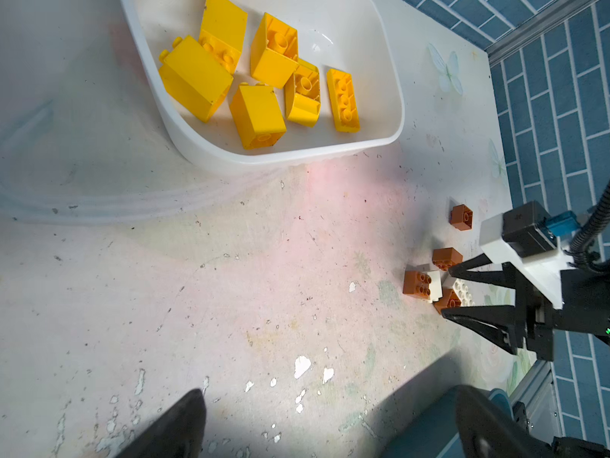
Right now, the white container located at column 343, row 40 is 14.1 inches from the gripper tips.
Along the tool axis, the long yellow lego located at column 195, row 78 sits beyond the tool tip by 6.7 inches.
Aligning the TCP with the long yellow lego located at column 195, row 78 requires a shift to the left.
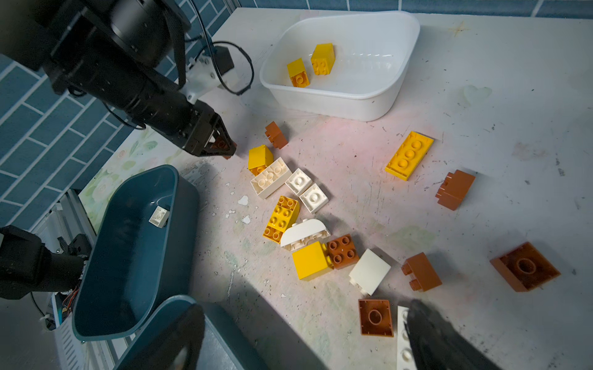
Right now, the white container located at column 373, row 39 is 16.7 inches from the gripper tips.
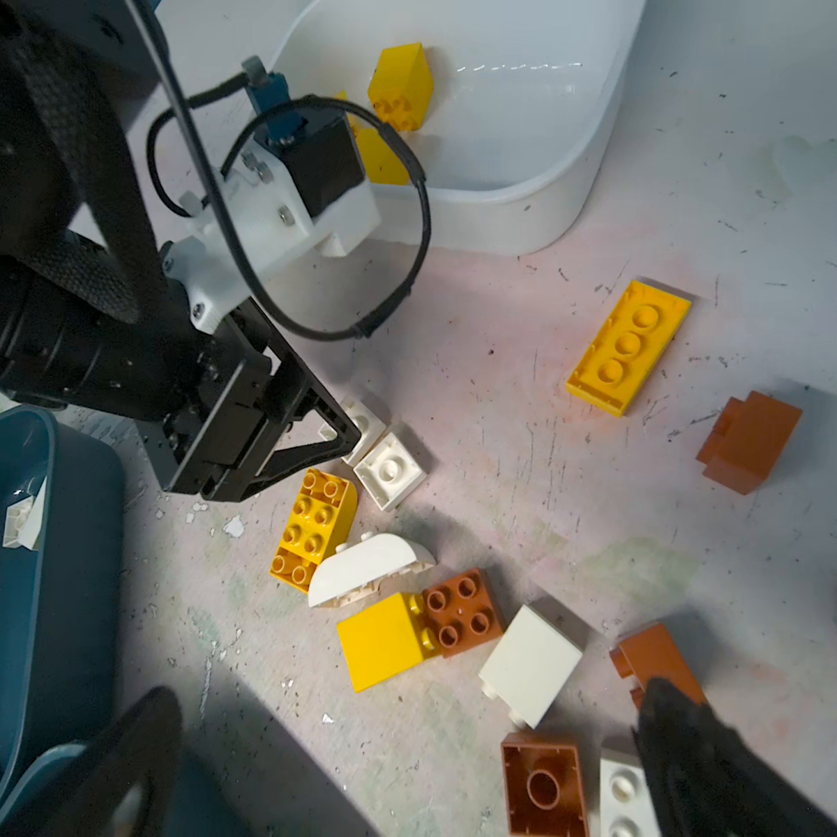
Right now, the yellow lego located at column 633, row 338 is 8.5 inches from the gripper tips.
